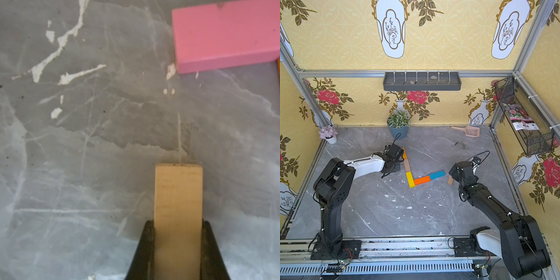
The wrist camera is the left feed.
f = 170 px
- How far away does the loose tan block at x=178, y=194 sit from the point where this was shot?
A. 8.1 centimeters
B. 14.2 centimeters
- A.
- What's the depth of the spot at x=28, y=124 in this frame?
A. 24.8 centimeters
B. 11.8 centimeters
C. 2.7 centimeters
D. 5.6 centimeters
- B.
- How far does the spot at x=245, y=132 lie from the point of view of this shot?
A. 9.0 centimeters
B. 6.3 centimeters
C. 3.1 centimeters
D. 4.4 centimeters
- A.
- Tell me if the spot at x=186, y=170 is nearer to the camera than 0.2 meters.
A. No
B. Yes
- B.
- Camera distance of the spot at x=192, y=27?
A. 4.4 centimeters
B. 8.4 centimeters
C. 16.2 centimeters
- B.
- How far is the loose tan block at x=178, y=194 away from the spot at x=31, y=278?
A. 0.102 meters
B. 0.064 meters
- A.
